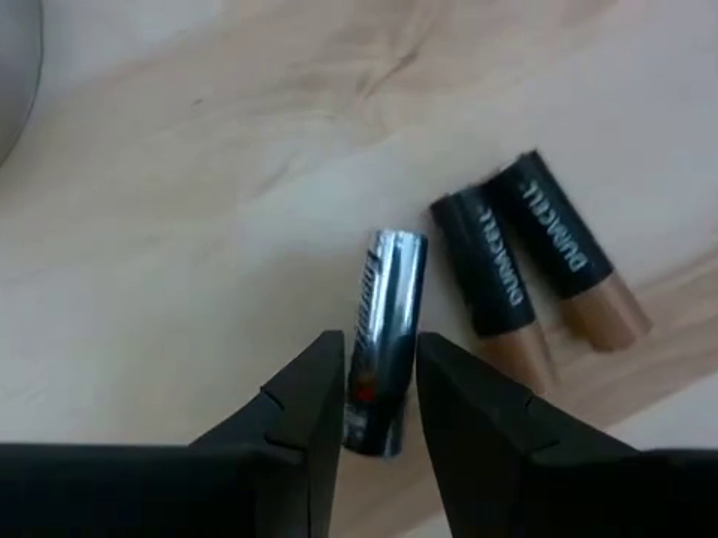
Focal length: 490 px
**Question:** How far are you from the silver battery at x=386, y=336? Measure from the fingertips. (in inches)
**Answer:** 0.2 in

